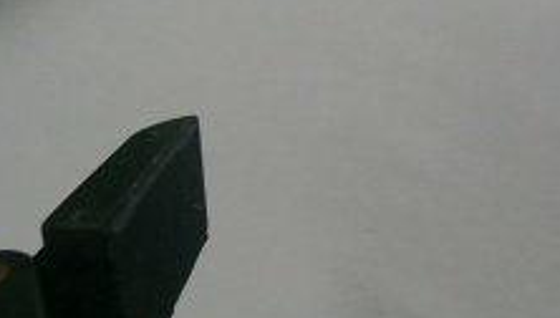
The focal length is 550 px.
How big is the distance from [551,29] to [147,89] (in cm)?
19.1

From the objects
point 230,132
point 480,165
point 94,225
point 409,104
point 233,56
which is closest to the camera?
point 94,225

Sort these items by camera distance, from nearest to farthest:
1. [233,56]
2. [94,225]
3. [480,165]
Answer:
[94,225]
[480,165]
[233,56]

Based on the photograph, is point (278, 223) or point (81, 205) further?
point (278, 223)

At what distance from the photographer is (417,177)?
0.21 meters

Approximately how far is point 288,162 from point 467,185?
74mm

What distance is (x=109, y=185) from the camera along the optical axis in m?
0.08

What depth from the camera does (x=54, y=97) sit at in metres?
0.29

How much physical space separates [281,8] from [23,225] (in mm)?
155

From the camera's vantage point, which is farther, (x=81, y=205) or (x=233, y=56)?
(x=233, y=56)

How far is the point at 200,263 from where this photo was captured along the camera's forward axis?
22.2 centimetres

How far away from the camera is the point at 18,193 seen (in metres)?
0.27

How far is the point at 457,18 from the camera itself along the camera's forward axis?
0.795 feet

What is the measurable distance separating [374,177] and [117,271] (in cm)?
15.6

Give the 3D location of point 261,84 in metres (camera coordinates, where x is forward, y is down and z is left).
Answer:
(0.257, -0.035, 0.008)

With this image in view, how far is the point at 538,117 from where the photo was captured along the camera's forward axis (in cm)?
20.8

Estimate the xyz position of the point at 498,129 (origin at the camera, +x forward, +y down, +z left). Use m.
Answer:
(0.210, -0.012, -0.087)

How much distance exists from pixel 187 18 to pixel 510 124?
0.17 metres

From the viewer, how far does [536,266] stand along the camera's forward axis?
0.599 feet

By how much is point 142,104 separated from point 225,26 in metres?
0.06

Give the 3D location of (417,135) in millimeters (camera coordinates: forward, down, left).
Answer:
(220, -10, -57)

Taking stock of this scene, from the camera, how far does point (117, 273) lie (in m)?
0.07

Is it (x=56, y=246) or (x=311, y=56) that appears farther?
(x=311, y=56)
